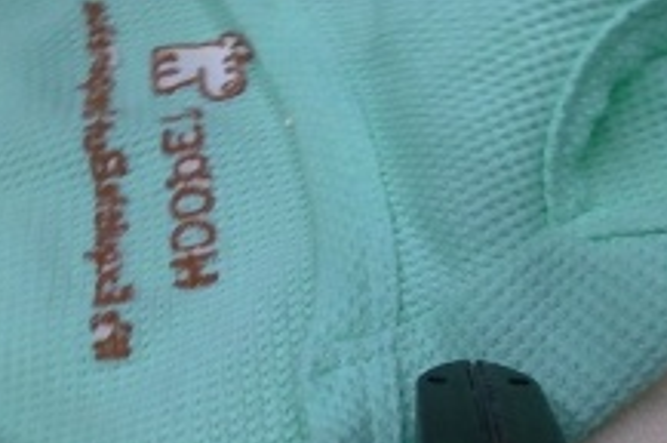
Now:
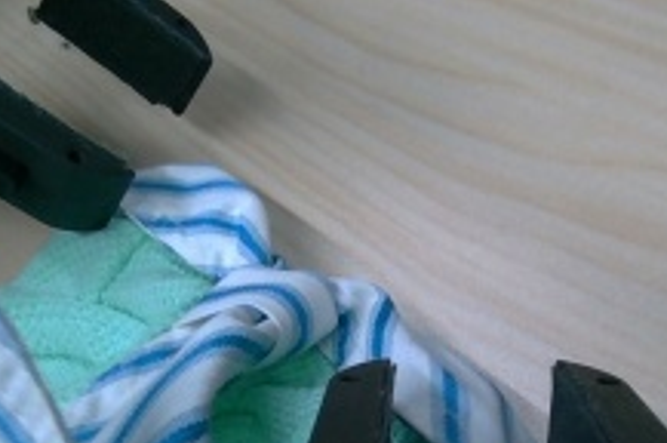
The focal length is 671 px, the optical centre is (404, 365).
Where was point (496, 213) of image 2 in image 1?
out of view
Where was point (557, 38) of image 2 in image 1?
out of view
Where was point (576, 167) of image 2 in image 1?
out of view
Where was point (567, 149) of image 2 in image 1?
out of view
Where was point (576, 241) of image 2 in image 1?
out of view
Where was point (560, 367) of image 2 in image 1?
on the gripper
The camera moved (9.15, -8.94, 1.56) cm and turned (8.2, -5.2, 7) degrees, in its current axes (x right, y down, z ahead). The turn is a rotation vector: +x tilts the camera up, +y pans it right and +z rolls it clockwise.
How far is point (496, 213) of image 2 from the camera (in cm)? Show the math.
Match in image 1: out of view, so can't triangulate
Depth by eye ~ 16.3 cm
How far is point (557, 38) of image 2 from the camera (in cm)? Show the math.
Match in image 1: out of view, so can't triangulate
Depth by eye ~ 19.1 cm
